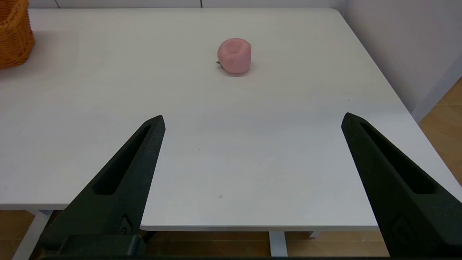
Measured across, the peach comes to 6 cm.
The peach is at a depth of 42 cm.
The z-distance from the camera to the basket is 44 cm.
